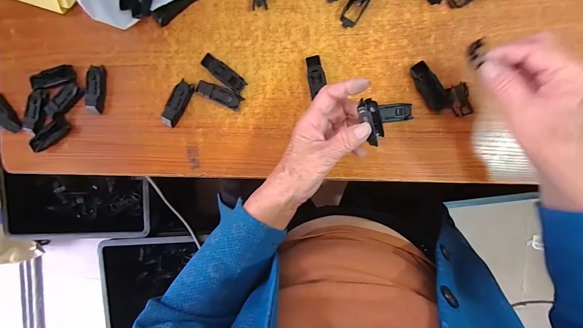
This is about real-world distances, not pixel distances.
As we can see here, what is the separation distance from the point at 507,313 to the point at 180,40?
1.627 feet

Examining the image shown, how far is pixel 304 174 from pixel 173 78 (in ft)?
0.802

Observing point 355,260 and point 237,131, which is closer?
point 355,260

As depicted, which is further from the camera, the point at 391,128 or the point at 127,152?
the point at 127,152

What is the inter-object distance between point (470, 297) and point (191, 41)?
1.511 feet

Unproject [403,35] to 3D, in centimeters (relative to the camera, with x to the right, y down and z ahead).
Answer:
(14.3, -16.4, 33.8)

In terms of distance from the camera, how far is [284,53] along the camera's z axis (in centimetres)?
35.5

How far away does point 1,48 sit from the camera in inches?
15.17

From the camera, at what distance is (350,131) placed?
0.865 ft

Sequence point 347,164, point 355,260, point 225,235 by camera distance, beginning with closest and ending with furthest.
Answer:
point 225,235, point 355,260, point 347,164

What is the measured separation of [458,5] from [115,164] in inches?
20.02

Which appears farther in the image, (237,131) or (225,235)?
(237,131)

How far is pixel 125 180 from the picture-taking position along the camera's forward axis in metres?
0.723

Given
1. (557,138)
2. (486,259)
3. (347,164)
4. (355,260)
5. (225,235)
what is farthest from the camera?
(486,259)

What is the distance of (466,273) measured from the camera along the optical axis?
327 millimetres

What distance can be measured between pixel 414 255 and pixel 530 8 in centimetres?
33.8

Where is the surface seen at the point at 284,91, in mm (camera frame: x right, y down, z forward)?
(-10, -98, 358)

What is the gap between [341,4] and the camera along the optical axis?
341 millimetres

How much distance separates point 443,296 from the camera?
10.35 inches

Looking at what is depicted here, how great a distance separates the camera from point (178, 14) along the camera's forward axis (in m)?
0.362

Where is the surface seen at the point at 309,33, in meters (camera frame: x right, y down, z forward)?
(0.024, -0.172, 0.350)

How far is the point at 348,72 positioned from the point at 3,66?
0.485 m

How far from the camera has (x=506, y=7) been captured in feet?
1.056
